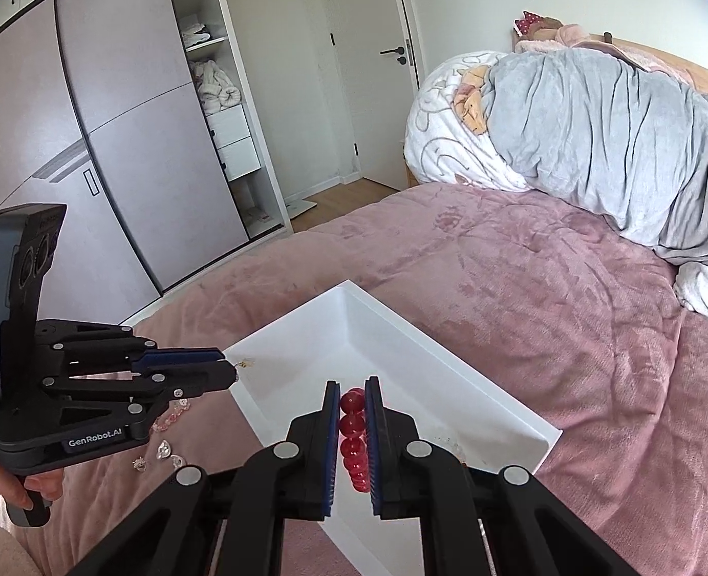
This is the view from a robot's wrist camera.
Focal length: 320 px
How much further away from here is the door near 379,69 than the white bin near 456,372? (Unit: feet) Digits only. 4.5
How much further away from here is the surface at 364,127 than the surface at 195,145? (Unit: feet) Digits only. 2.6
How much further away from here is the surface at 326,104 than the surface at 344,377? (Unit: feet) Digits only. 5.8
